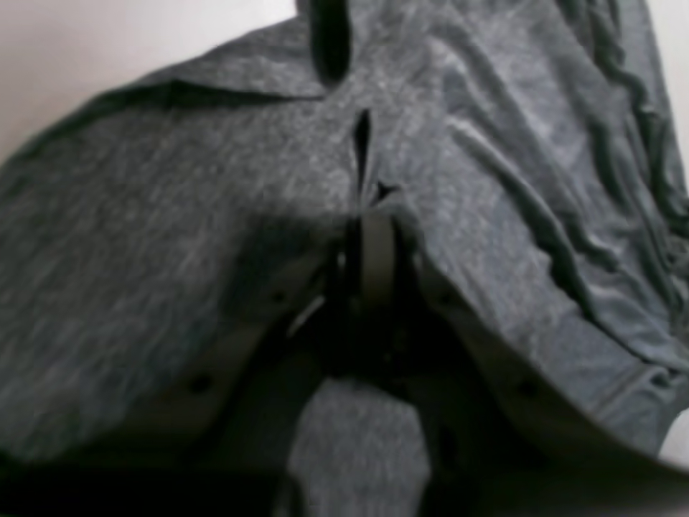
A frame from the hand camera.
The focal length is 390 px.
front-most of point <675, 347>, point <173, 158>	point <173, 158>
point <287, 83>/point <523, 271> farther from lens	point <523, 271>
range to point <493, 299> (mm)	255
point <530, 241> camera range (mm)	277
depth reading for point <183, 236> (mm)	158
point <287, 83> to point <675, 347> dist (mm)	486
